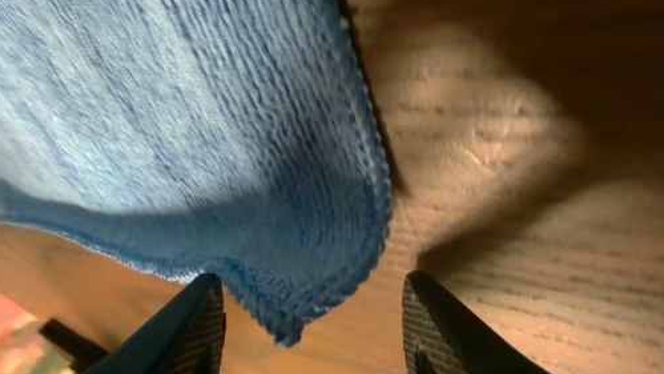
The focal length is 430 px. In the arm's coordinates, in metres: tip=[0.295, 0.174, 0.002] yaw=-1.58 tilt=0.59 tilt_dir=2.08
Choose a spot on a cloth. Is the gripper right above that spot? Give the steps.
Cloth: at (124, 76)
Where the gripper would land: (318, 288)
Gap right in the image ≈ -0.061 m
Gap up in the image ≈ 0.031 m
Image right, in the arm's axes = (cos(yaw), sin(yaw)) = (cos(-1.58), sin(-1.58)) = (-0.009, -1.000)
Image up, in the arm's axes = (-sin(yaw), cos(yaw)) = (1.000, -0.009)
Move = gap right * image right + gap up * image up = -0.061 * (-0.009, -1.000) + 0.031 * (1.000, -0.009) = (0.032, 0.061) m
Goal = tip + move = (0.295, 0.174) + (0.032, 0.061) = (0.327, 0.235) m
Length of the move = sqrt(0.032^2 + 0.061^2) = 0.069 m
Lined up (within 0.02 m)? 0.069 >= 0.02, so no
